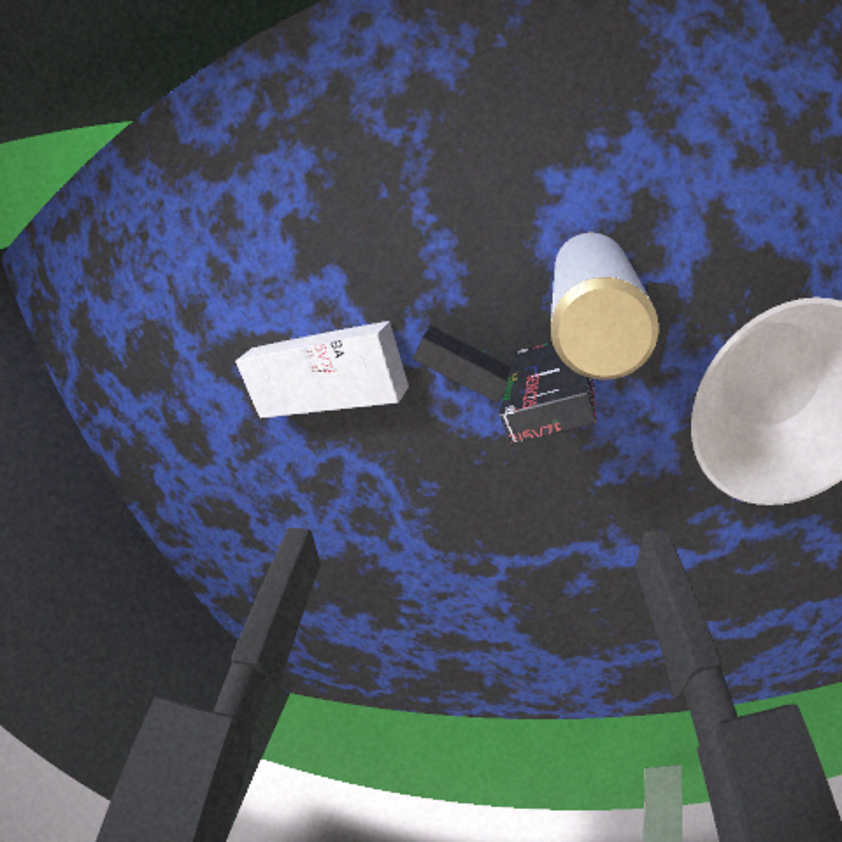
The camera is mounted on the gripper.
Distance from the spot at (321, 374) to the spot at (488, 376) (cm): 14.0
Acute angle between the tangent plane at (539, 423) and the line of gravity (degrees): 90
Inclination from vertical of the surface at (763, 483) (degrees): 31
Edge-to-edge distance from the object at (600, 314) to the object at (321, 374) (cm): 13.9
